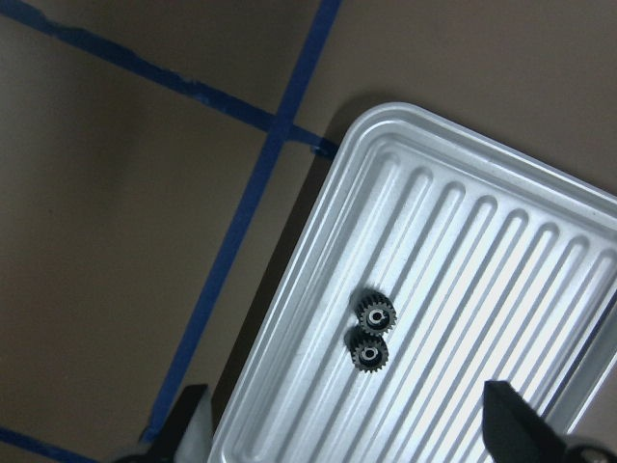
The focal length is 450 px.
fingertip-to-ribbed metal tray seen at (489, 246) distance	139 millimetres
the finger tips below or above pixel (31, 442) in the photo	above
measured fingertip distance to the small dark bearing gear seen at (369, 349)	105 millimetres
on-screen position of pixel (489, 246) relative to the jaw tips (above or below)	above
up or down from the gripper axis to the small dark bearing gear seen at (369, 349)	down
